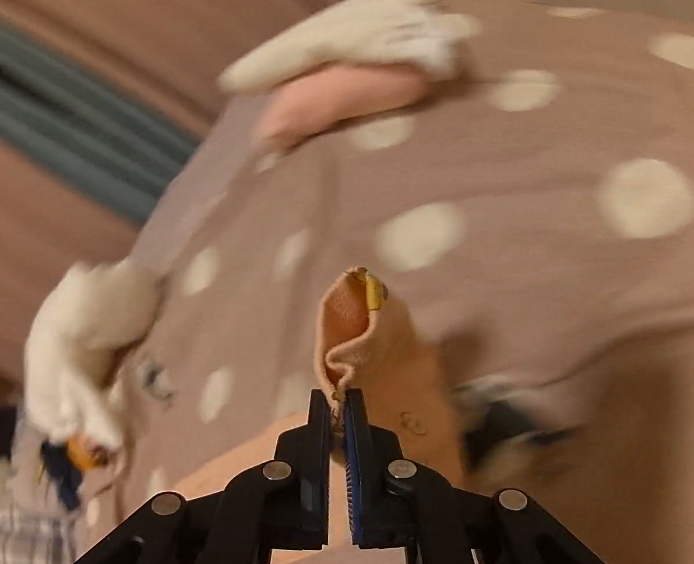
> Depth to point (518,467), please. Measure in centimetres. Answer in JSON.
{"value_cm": 13.8}
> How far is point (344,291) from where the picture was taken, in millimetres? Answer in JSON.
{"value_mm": 144}
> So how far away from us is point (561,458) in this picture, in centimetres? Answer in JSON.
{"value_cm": 12.6}
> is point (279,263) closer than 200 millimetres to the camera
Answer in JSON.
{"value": false}
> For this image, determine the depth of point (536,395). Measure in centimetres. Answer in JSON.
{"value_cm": 15.0}
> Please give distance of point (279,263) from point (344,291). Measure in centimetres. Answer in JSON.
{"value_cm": 26.1}
